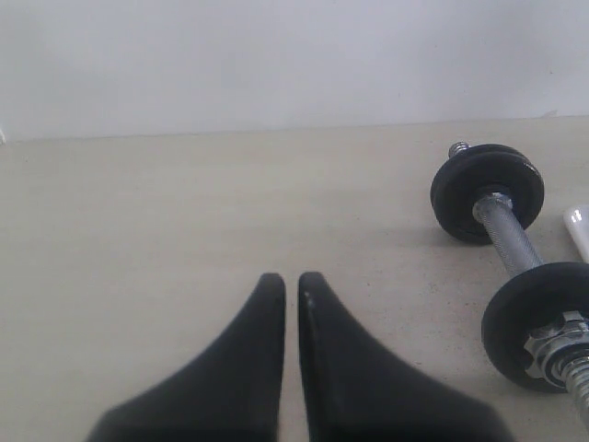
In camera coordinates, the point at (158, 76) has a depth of 57 centimeters.
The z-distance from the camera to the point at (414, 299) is 35 centimeters.
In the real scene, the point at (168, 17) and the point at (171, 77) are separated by 7 centimeters, point to point.
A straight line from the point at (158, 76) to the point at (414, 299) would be 41 centimeters long.
